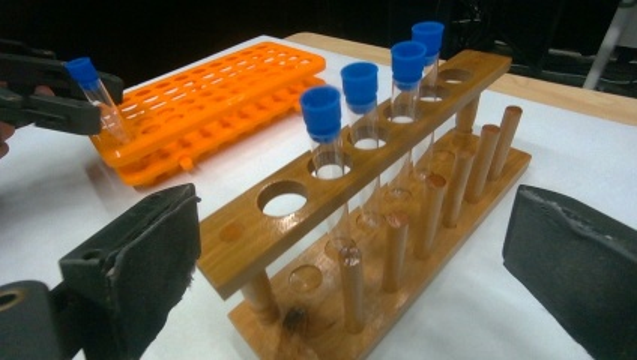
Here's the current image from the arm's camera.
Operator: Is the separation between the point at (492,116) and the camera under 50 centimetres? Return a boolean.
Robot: True
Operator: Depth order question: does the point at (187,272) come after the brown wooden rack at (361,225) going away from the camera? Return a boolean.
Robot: False
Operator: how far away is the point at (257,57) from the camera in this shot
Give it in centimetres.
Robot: 39.3 centimetres
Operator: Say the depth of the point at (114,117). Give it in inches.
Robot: 10.2 inches
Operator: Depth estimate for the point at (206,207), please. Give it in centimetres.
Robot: 27.4 centimetres
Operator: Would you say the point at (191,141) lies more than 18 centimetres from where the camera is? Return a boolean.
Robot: True
